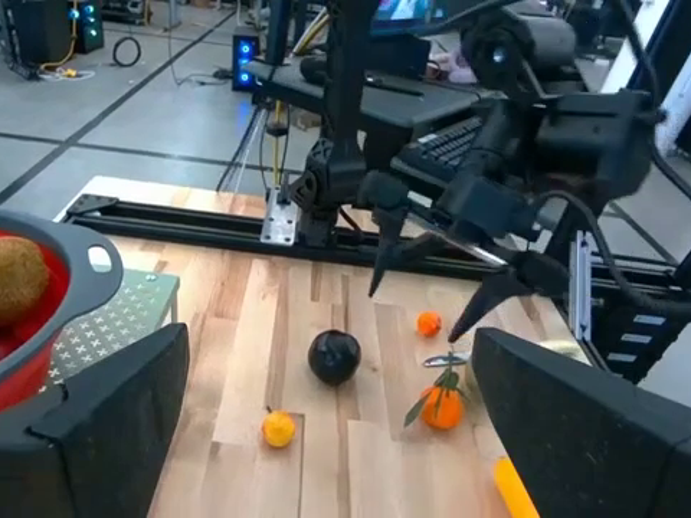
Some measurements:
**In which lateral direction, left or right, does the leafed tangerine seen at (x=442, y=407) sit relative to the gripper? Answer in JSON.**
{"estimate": "right"}

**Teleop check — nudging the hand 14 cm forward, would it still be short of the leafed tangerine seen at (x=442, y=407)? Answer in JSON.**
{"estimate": true}

